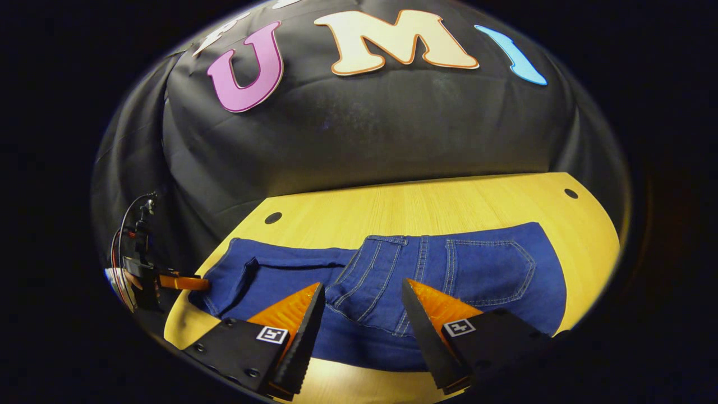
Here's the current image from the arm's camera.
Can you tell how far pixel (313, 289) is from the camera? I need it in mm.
126 mm.
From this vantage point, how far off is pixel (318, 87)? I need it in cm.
32.8 cm.
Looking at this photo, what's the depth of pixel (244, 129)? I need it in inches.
16.3 in.
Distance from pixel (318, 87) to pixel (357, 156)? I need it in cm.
22.8 cm.
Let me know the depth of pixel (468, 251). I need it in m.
0.215 m.
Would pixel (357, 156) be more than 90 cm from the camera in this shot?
No.
